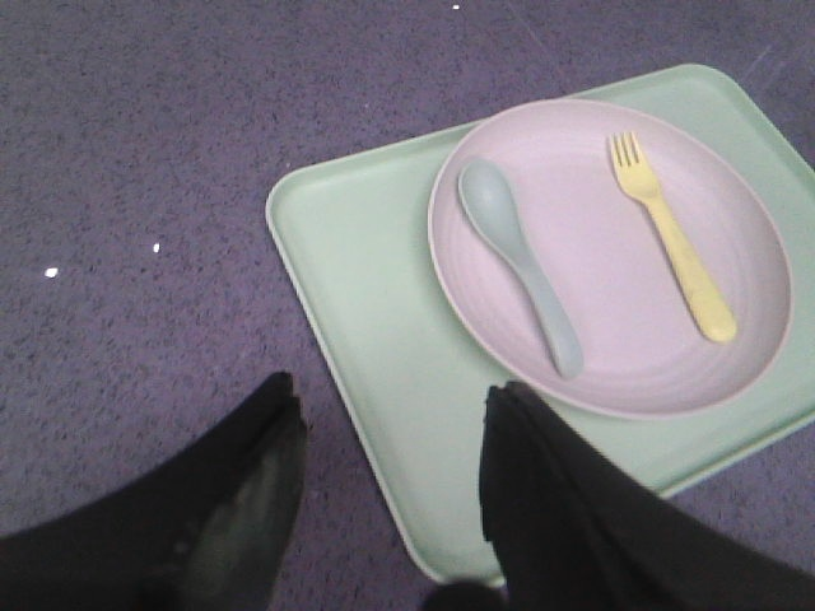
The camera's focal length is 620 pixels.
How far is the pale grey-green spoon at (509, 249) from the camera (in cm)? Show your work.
True span: about 14.6 cm
Edge pixels: (470, 161), (566, 378)
Apparent span = sqrt((566 - 470)^2 + (378 - 161)^2) = 237 px
Depth = focal length * true span / apparent span = 620 * 14.6 / 237 = 38.2 cm
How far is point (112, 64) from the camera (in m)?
0.432
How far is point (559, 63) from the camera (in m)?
0.487
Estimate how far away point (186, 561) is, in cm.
6.5
